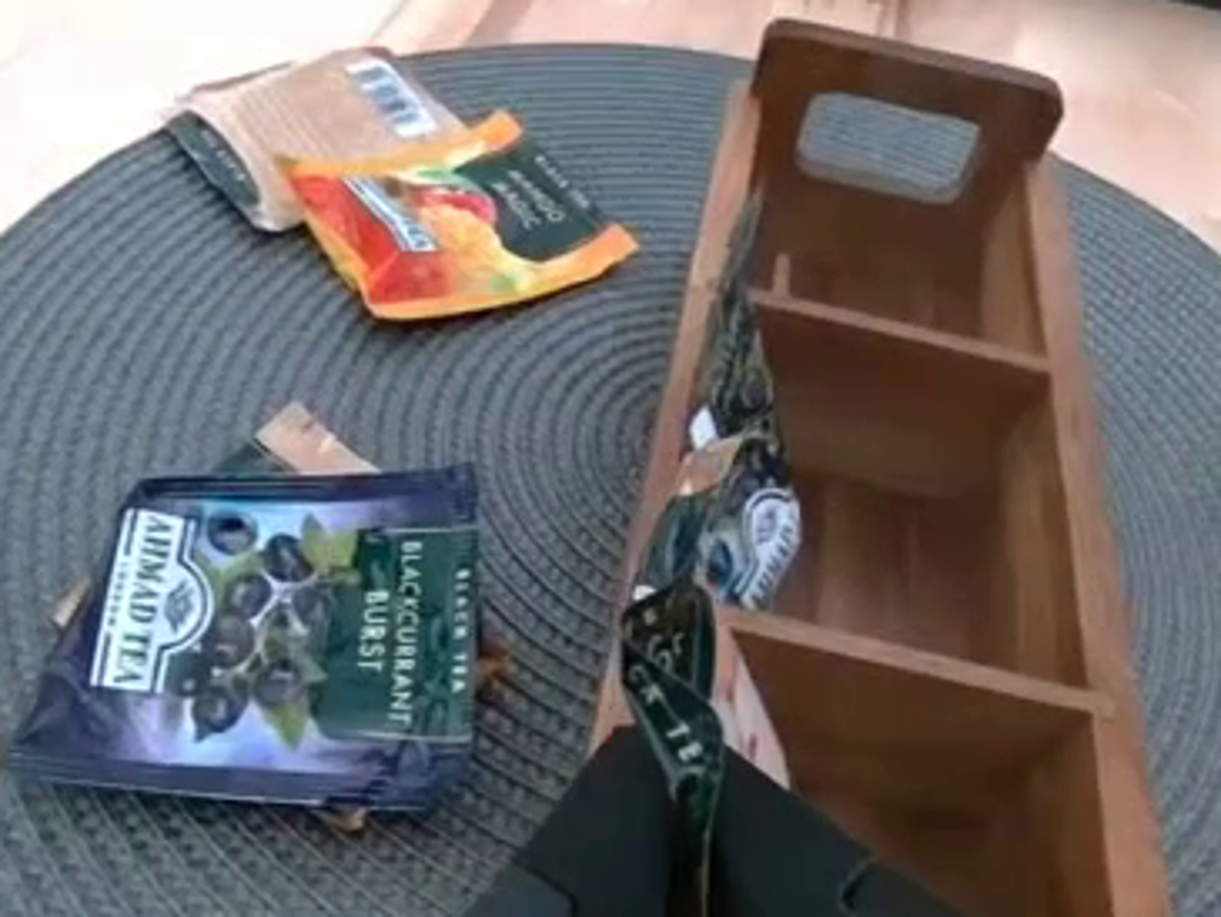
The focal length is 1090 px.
> At which pixel can you see a dark blue sachet, and how far away, in inches?
(265, 630), 7 in
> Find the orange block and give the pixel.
Can't see any orange block.
> Find the tray. Give the pixel, then the depth in inches.
(988, 553), 9 in
